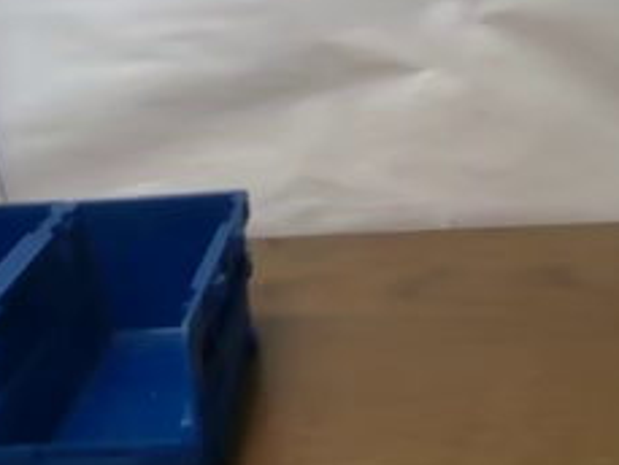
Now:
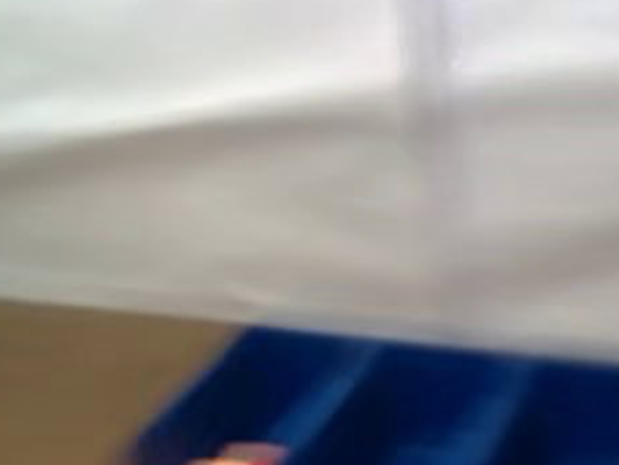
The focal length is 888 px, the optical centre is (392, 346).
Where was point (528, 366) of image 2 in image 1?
[70, 207]
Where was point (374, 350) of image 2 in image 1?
out of view
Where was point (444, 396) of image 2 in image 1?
out of view
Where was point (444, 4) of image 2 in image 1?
out of view
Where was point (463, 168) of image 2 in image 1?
out of view
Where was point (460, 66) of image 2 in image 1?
out of view
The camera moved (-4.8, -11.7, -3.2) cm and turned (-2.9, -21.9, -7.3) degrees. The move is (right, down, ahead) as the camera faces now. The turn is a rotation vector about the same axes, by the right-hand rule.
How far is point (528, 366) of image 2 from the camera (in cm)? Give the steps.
Match in image 1: (70, 207)
Lens distortion: small
Corrected for the turn = (70, 207) rotated by (2.9, 21.9, 7.3) degrees = (442, 152)
Parallax in y = 152 - 366 = -214 px
Pixels from centre = 152 - 346 = -194 px
Depth = (focal length × move down - pixels from centre × move ahead) / parallax = (888 × (-11.7) - (-194) × (-3.2)) / (-214) = (-10389.6 - 620.8) / (-214) = -11010.4 / (-214) = 51.5 cm
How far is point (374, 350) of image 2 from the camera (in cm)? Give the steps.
Match in image 1: out of view, so can't triangulate
Depth ≈ 54.0 cm
